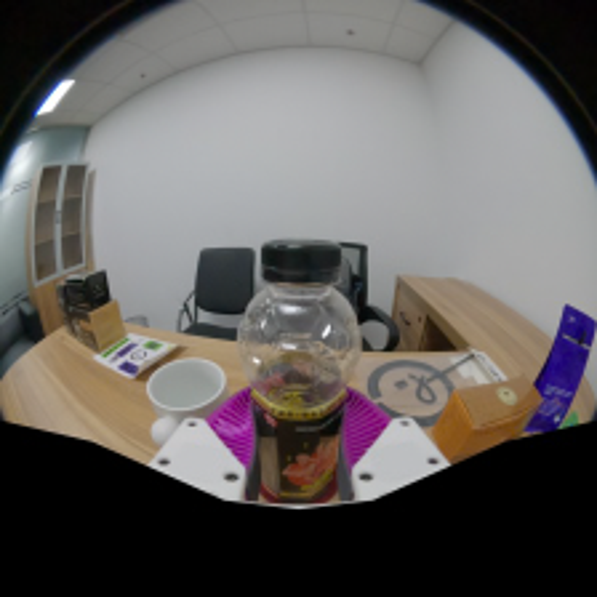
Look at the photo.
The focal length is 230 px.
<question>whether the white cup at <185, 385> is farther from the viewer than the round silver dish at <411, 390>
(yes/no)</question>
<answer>No</answer>
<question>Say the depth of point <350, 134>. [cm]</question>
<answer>119.9</answer>
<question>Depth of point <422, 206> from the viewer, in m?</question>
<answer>1.288</answer>
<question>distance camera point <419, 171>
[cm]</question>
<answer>122.1</answer>
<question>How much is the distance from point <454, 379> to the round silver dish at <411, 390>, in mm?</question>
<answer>99</answer>
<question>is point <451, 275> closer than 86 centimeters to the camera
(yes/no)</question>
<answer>No</answer>
